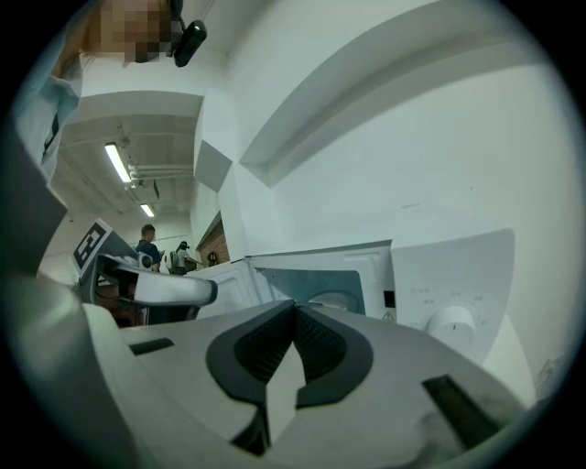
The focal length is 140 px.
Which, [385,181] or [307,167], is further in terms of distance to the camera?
[307,167]

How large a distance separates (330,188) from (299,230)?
22.5 cm

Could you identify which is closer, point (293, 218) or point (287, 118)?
point (287, 118)

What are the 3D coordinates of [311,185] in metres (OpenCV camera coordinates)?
(0.066, -0.185, 0.515)

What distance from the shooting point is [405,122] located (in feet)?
0.818

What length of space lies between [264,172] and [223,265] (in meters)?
0.564

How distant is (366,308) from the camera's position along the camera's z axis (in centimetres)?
14.5

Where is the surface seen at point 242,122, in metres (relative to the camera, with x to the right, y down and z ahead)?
(-0.259, -0.549, 0.551)

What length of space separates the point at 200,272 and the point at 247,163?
589 mm

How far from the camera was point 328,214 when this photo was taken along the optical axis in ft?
1.592

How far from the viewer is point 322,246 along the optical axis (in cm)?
17.5

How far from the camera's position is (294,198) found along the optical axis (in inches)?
23.40

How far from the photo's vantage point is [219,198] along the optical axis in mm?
862

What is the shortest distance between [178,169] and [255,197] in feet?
8.324

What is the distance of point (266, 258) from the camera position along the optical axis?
0.282m

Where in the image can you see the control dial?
[452,322]

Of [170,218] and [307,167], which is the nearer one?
[307,167]

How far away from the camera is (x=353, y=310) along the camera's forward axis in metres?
0.314
